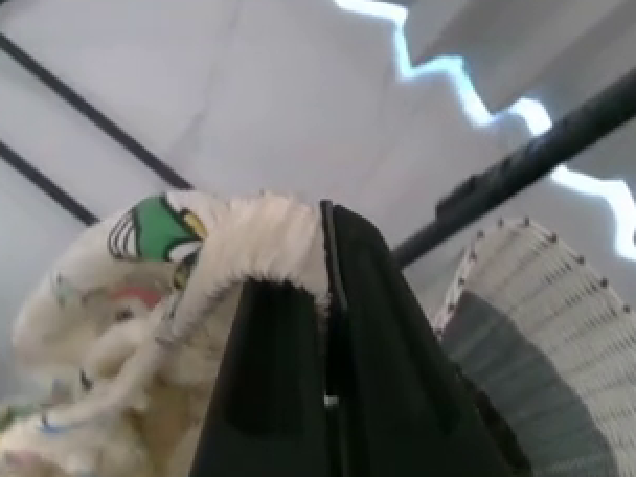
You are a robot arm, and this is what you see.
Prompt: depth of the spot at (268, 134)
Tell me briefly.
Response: Roughly 3.9 ft from the viewpoint.

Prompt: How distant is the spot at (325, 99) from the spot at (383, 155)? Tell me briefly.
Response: Looks like 0.5 ft.

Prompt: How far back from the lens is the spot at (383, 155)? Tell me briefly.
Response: Roughly 4.2 ft.

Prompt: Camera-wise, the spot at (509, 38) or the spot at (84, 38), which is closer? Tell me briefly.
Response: The spot at (84, 38), I think.

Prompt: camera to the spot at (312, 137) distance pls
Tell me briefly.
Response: Close to 4.1 ft.

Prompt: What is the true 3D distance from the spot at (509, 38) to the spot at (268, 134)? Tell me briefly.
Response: Just about 1.7 ft.

